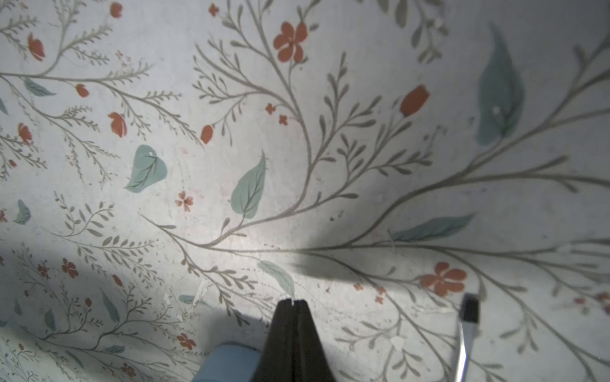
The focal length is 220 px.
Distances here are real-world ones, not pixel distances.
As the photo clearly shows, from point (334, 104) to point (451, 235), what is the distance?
0.218 feet

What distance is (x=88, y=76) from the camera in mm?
103

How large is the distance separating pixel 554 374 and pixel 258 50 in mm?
173

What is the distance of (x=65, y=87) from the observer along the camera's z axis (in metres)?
0.11

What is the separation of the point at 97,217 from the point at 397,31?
18.6cm

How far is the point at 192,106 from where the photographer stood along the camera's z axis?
0.316 feet

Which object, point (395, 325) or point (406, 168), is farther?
point (395, 325)

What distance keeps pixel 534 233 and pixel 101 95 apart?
19.7cm

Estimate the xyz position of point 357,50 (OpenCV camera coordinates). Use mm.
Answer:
(18, -46, 76)

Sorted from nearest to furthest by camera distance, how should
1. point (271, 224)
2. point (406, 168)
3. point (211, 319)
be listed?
point (406, 168)
point (271, 224)
point (211, 319)

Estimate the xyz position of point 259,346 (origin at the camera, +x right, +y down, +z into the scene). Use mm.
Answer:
(-29, 90, 136)

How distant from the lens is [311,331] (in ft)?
0.24

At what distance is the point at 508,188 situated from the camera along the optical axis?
0.08 meters

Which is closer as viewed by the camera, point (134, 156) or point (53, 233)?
point (134, 156)

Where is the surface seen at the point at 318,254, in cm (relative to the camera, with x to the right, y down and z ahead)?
(0.6, 2.8, 10.6)

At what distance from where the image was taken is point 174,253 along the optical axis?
12.8 cm

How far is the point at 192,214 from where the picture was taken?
11.5cm

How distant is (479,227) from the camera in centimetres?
8.6

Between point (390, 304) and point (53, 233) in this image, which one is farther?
point (53, 233)

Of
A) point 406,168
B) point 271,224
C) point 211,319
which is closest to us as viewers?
point 406,168

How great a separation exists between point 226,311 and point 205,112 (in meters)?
0.11

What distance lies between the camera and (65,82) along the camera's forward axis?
0.11 meters

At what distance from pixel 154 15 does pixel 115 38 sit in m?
0.03
